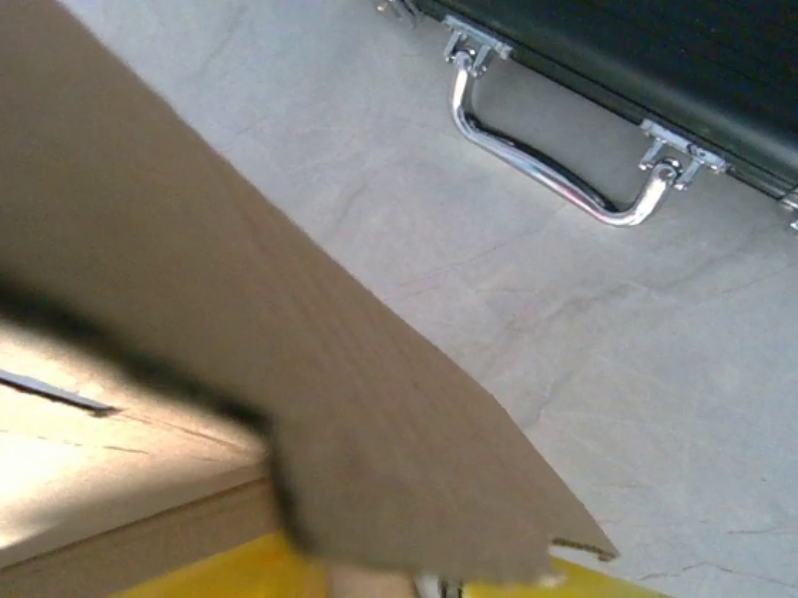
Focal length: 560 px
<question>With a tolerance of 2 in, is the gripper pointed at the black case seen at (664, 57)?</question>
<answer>Nope</answer>
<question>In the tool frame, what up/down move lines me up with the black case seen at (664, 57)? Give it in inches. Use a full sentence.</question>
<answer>For the arm to point straight at the black case seen at (664, 57), its up/down shift in the gripper's frame is 3.0 in up.</answer>
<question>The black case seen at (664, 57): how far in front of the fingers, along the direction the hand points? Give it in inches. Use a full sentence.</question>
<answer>Counting only the direction the gripper points, the black case seen at (664, 57) is ahead of the jaw tips by 5.1 in.</answer>
